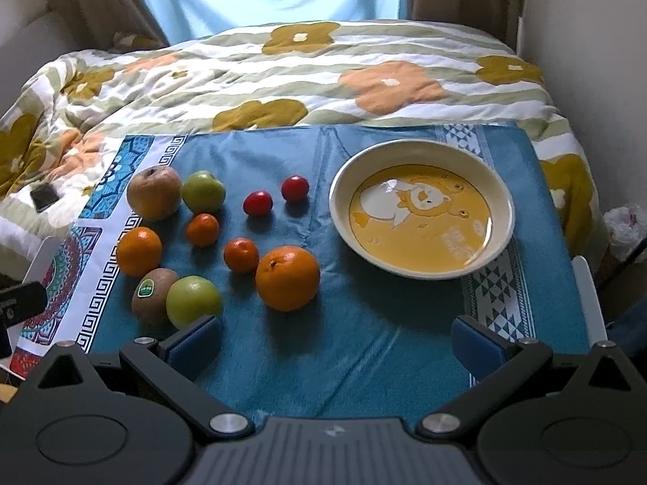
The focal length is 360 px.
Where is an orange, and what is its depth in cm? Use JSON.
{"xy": [286, 278], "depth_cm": 31.3}
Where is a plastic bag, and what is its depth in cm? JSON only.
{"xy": [626, 226], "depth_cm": 67.7}
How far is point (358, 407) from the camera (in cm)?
27.7
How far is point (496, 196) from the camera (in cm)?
38.4
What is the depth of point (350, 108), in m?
0.879
